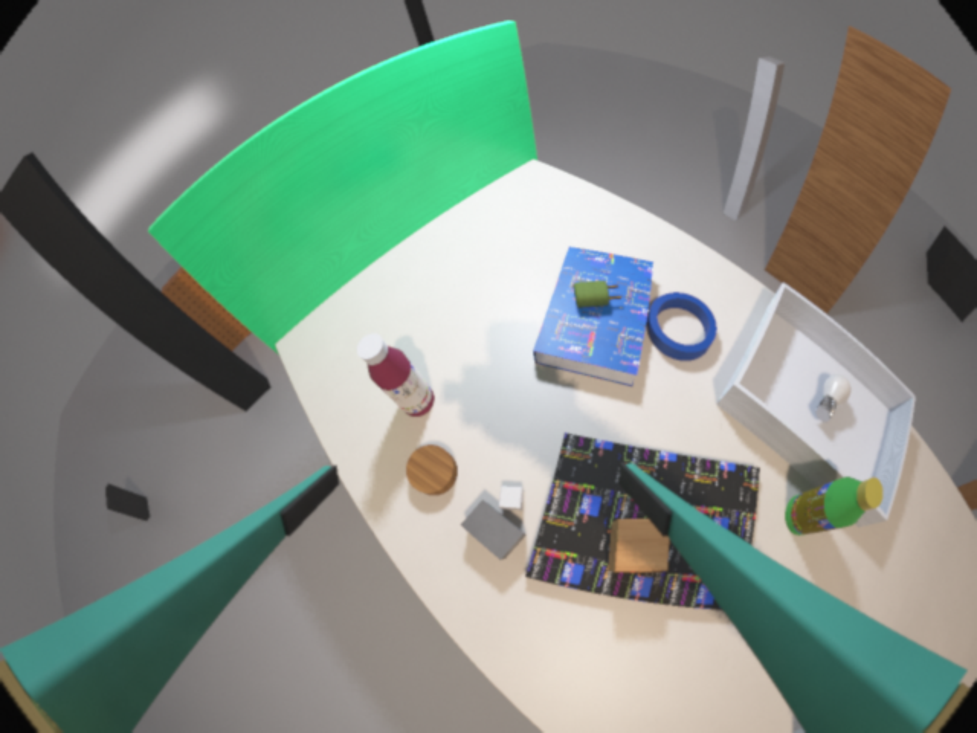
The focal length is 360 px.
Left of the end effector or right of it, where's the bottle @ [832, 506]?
I'm going with right.
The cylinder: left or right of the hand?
My answer: left.
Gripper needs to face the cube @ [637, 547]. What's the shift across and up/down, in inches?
You'd go 5 inches to the right and 6 inches down.
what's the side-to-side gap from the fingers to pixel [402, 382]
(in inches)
About 4 inches to the left.
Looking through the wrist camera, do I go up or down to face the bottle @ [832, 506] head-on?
It's down.
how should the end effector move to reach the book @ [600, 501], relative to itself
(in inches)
The book @ [600, 501] is 5 inches to the right, 5 inches down and 9 inches forward.
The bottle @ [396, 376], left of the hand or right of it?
left
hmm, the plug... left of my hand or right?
Right for the plug.
